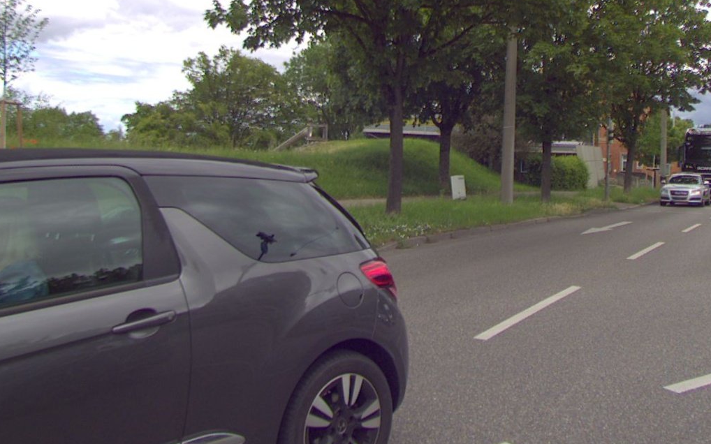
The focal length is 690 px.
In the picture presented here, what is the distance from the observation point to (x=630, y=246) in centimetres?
1199

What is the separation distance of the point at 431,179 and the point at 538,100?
7.63m

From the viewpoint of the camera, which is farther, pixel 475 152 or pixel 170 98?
pixel 170 98

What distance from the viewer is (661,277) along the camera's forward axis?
29.0 feet

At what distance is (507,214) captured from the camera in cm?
1657

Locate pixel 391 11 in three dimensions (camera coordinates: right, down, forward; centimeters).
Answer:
(84, -468, 1568)

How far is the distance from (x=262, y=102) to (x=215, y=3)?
6184 cm

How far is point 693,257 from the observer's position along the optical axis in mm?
10769

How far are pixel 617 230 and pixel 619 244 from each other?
3012 millimetres

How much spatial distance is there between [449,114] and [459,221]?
1384 cm

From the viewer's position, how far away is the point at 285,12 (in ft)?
42.0

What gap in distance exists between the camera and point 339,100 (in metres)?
25.4

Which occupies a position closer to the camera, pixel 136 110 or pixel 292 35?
pixel 292 35

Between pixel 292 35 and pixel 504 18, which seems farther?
pixel 504 18

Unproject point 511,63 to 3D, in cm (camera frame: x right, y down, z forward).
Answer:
(465, -454, 2017)

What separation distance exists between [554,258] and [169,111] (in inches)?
2842

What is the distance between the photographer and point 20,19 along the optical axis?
46.7 feet

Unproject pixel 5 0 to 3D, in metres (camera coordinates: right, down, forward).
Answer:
(-7.13, -4.35, 13.99)

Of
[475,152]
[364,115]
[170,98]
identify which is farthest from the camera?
[170,98]

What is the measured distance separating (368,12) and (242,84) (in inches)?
2346

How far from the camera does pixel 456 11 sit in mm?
14146

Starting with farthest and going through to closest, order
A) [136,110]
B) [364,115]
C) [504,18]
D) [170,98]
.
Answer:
[136,110] > [170,98] > [364,115] > [504,18]

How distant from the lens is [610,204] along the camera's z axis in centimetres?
2468
